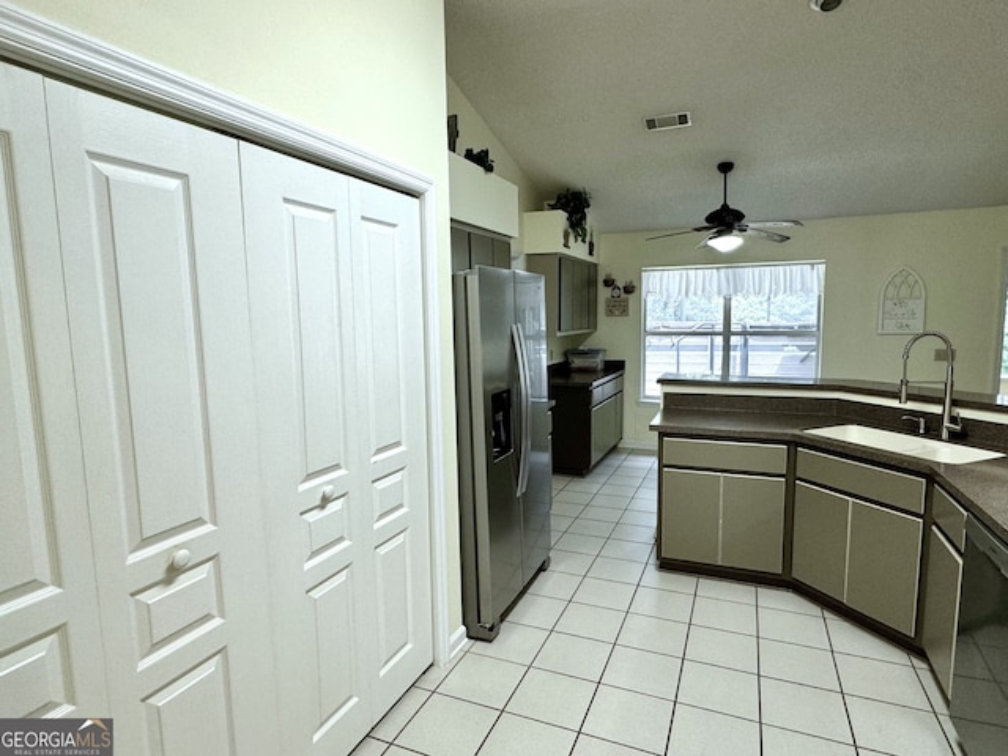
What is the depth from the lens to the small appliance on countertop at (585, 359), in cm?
574.2
